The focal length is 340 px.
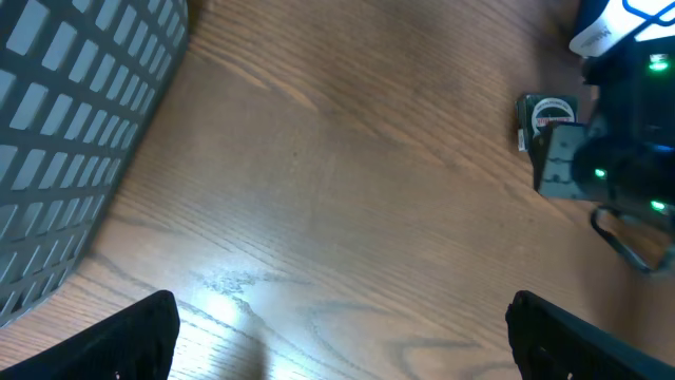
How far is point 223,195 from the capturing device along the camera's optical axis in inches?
15.03

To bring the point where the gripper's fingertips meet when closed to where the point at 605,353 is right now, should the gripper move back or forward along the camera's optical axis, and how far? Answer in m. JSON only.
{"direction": "back", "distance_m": 0.033}

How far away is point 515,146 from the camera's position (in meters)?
0.419

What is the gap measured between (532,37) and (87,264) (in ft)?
1.912

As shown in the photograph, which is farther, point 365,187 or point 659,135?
point 365,187

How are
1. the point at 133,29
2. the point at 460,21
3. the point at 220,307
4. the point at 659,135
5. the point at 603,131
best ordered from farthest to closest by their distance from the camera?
the point at 460,21, the point at 220,307, the point at 603,131, the point at 133,29, the point at 659,135

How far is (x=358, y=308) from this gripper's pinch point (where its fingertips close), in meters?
0.318

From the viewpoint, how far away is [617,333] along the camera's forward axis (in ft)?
1.412

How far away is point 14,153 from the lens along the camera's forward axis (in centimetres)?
18.7

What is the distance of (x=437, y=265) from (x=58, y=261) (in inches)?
15.03

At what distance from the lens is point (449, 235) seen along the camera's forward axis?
16.09 inches

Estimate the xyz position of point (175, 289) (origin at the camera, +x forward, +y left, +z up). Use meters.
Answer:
(0.375, 0.180, -0.109)

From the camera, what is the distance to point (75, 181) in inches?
10.37

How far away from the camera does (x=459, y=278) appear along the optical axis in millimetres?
409

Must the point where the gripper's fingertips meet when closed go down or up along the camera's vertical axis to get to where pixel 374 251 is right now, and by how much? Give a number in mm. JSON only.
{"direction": "down", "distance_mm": 37}

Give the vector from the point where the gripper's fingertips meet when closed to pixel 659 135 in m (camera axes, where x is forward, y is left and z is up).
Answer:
(0.110, -0.195, 0.067)

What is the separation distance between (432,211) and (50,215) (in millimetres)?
360

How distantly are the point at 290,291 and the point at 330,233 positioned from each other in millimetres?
80

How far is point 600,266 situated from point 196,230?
0.494 m

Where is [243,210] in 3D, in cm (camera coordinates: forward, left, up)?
(38.4, 10.8, -2.2)

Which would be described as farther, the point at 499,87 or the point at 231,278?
the point at 499,87

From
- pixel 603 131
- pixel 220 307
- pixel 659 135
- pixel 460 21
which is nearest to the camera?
pixel 659 135

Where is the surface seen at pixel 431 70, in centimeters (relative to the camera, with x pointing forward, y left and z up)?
(40.9, -11.1, 14.4)

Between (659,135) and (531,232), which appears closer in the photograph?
(659,135)

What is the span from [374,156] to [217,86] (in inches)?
7.67

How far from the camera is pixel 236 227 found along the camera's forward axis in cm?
38.3

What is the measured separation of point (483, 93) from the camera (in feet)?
1.365
